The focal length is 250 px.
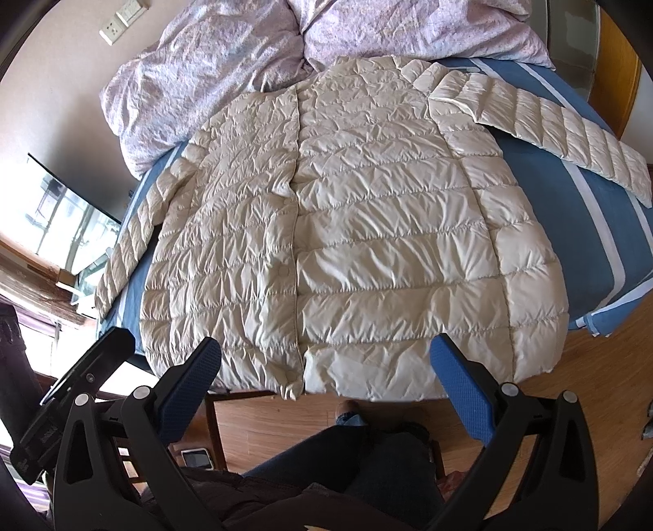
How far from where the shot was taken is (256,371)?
224mm

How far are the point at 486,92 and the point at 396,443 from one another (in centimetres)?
64.4

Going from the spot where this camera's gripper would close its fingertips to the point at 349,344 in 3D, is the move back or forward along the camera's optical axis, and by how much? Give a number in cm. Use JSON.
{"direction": "forward", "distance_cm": 7.1}

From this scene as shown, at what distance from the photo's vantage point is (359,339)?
0.20 m

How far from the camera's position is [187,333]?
10.53 inches

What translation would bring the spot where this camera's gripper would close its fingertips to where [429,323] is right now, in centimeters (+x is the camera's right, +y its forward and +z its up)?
(8.2, 5.7, -0.9)

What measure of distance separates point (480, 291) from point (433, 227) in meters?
0.07

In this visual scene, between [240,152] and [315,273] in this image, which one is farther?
[240,152]

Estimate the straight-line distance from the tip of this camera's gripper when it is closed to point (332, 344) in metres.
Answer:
0.08

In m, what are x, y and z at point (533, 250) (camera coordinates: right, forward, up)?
(0.182, 0.165, 0.014)

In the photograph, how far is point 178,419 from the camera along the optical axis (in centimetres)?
6.6

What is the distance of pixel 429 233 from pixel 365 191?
8.1 centimetres

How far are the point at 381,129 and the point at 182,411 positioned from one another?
0.34 metres

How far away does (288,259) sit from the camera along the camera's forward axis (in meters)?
0.25

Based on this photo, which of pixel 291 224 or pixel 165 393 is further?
pixel 291 224

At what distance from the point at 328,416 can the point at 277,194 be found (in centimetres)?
90.9

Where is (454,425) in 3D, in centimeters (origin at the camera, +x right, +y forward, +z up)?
(45.9, 67.9, -57.0)

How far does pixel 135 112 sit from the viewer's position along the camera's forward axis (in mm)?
446

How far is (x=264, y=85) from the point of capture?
44.7 cm

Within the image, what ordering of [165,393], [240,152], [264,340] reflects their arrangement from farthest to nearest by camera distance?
[240,152], [264,340], [165,393]

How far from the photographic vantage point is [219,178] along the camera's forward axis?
356 millimetres

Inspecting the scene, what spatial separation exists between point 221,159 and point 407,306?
1.256 feet

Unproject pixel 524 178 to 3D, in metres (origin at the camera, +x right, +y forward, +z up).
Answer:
(0.235, 0.216, 0.104)

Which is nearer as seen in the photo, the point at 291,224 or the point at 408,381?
the point at 408,381

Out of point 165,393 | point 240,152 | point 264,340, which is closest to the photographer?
point 165,393

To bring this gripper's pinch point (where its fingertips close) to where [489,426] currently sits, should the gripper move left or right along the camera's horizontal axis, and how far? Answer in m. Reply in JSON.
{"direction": "right", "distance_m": 0.049}

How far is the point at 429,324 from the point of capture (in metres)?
0.19
